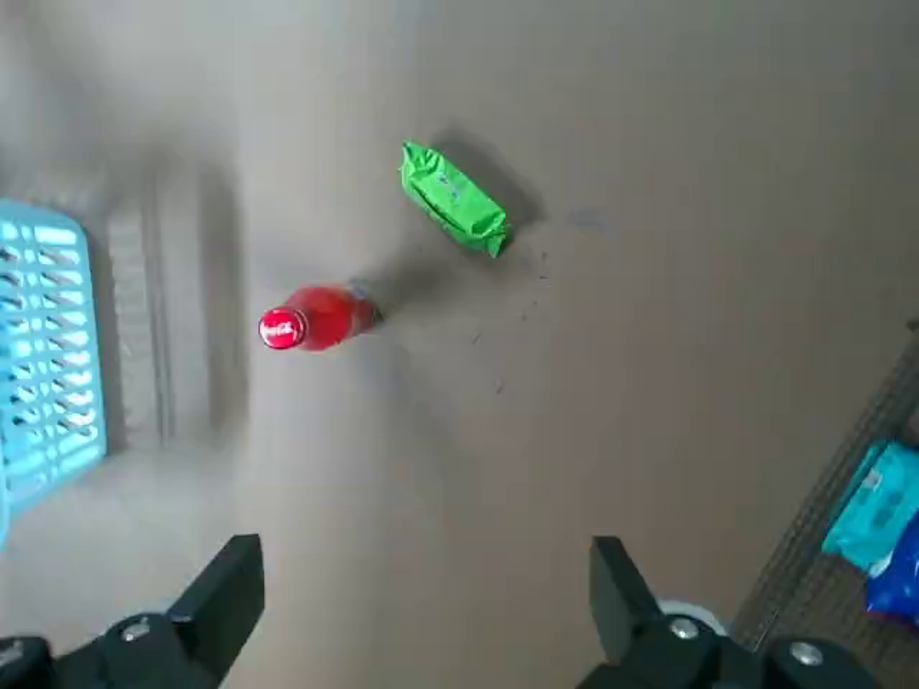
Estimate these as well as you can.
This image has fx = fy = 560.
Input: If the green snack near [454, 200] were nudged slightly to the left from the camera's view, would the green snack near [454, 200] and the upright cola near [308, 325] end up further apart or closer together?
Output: closer together
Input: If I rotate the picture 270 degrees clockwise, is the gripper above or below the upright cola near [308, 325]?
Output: above
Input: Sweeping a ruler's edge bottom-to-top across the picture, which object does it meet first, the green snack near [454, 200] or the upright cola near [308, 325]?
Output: the upright cola
